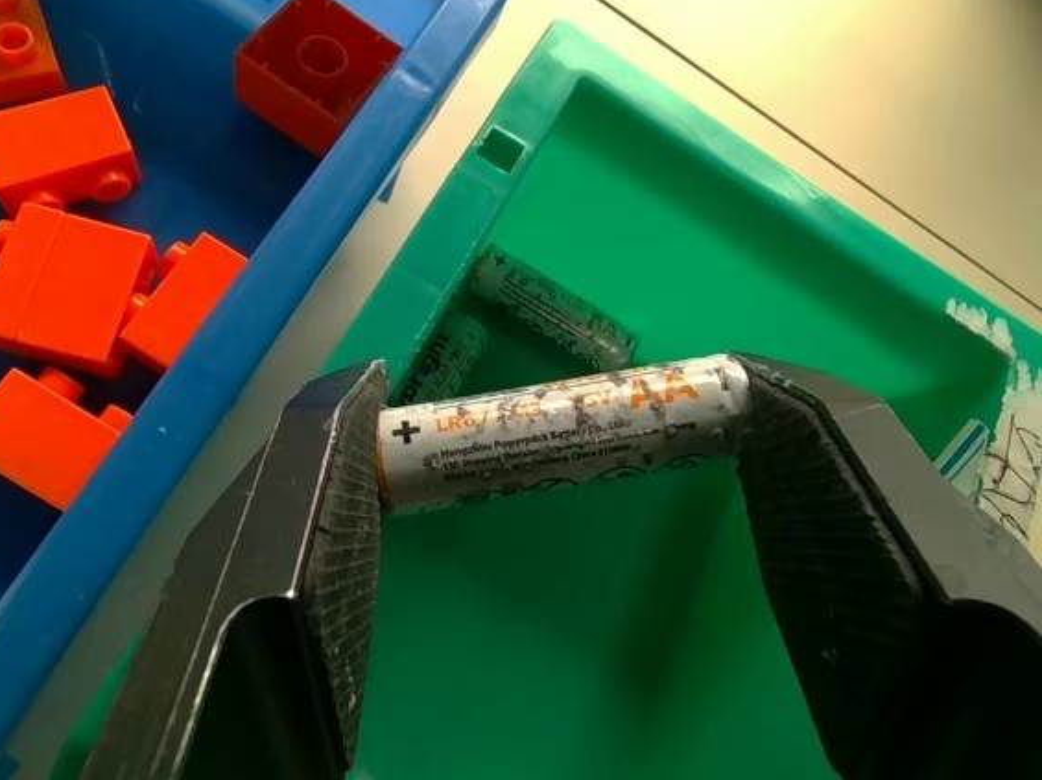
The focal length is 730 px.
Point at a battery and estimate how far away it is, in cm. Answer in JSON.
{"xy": [650, 419], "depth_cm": 9.1}
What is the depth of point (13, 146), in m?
0.161
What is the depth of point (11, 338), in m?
0.141
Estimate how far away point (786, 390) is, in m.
0.083
